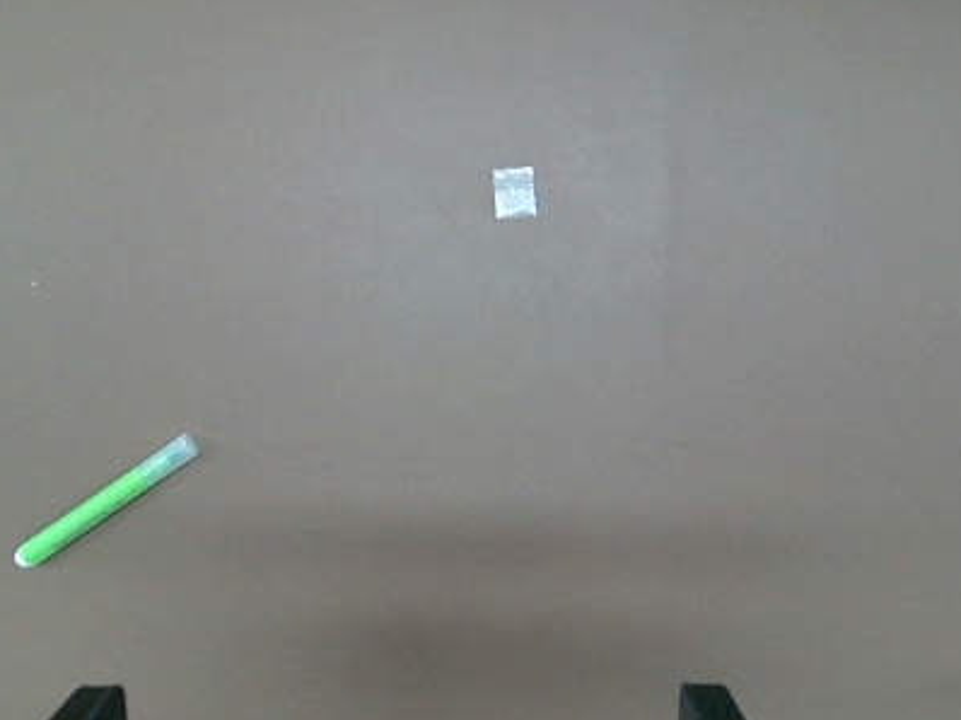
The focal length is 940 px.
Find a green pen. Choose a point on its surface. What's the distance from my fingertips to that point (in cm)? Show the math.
Where the fingertips would meet: at (405, 705), depth ≈ 16.4 cm
Green pen: at (179, 450), depth ≈ 56.0 cm
Forward = object depth − fingertip depth = 56.0 − 16.4 = 39.6 cm
Right of the fingertips ≈ -16.0 cm
Down from the fingertips ≈ -0.3 cm
Straight-line distance = √(forward² + right² + down²) = √(39.6² + (-16.0)² + (-0.3)²) = 42.7 cm
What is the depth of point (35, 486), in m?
0.570
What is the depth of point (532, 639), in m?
0.560
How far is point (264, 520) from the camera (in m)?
0.564
